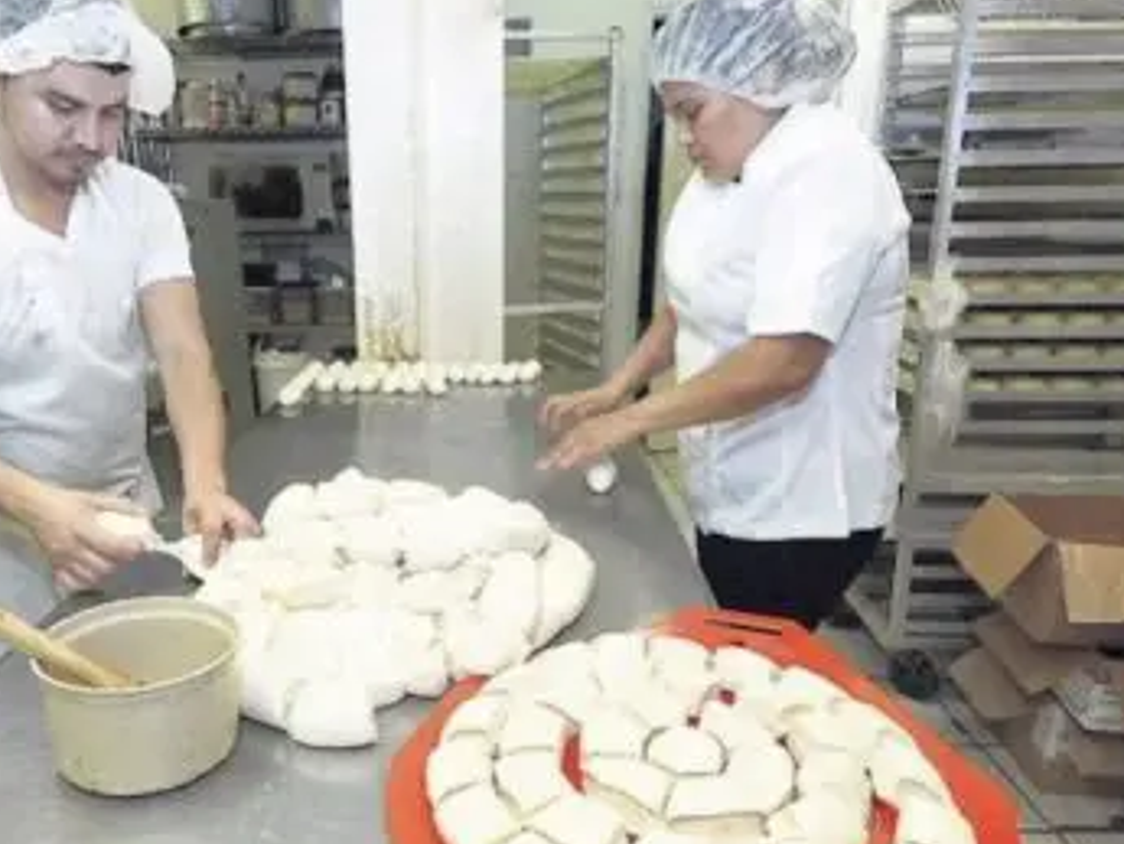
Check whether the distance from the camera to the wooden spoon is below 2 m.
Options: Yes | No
Yes
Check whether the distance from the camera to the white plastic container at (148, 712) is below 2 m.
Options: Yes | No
Yes
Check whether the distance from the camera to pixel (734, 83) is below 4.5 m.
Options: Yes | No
Yes
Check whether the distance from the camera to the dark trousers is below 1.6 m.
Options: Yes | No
No
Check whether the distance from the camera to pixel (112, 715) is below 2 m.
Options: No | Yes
Yes
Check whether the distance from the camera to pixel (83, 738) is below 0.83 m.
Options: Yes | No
No
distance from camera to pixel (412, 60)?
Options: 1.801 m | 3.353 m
3.353 m
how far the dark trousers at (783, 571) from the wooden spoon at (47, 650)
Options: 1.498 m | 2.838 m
1.498 m
